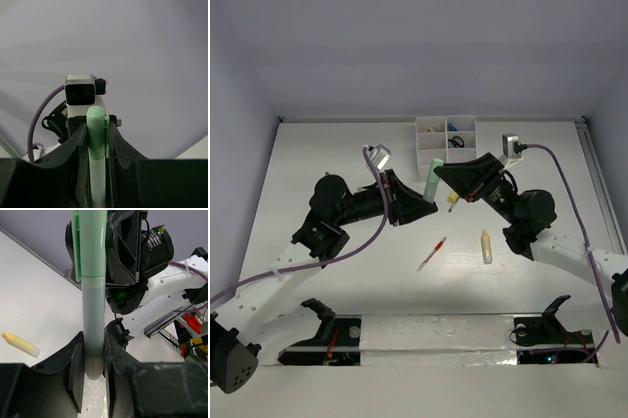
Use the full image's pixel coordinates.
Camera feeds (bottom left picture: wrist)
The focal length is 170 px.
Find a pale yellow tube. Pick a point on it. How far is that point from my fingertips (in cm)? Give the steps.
Where the fingertips would meet: at (95, 334), depth ≈ 14.9 cm
Pale yellow tube: at (21, 344), depth ≈ 43.5 cm
Ahead = object depth − fingertip depth = 43.5 − 14.9 = 28.6 cm
Right of the fingertips ≈ -20.2 cm
Down from the fingertips ≈ 5.6 cm
Distance = √(ahead² + right² + down²) = √(28.6² + (-20.2)² + 5.6²) = 35.5 cm
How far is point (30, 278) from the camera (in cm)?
61.1
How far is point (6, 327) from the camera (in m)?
0.449
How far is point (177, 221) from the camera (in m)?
0.592
